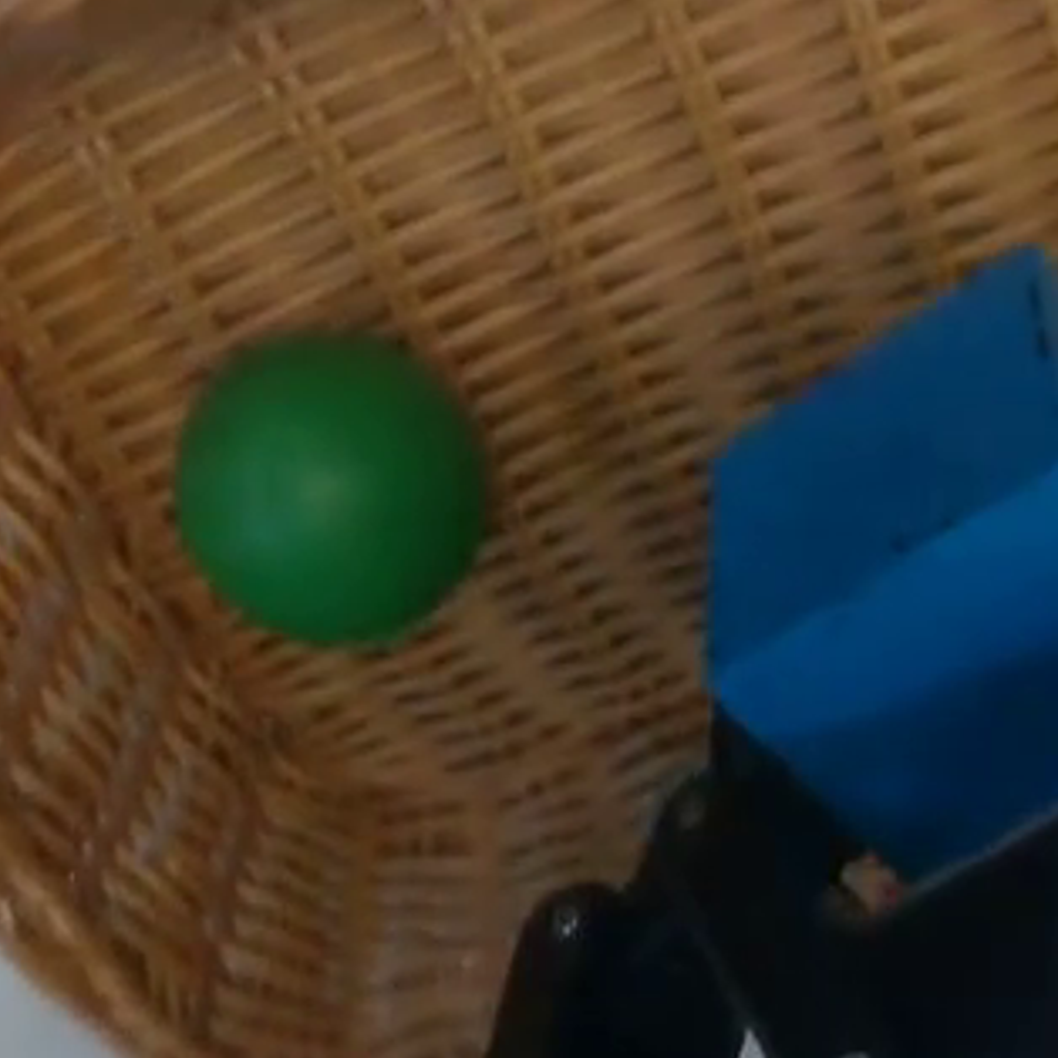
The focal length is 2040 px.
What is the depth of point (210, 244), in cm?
29.8
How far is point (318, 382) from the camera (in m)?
0.280
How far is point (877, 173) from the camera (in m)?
0.294
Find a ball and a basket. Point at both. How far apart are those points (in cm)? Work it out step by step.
Ball: pixel (335, 483), depth ≈ 27.7 cm
Basket: pixel (11, 813), depth ≈ 30.4 cm
Difference across the image ≈ 6.9 cm
Depth difference = 30.4 - 27.7 = 2.7 cm
Distance = √(difference across the image² + depth difference²) = √(6.9² + 2.7²) = 7.4 cm
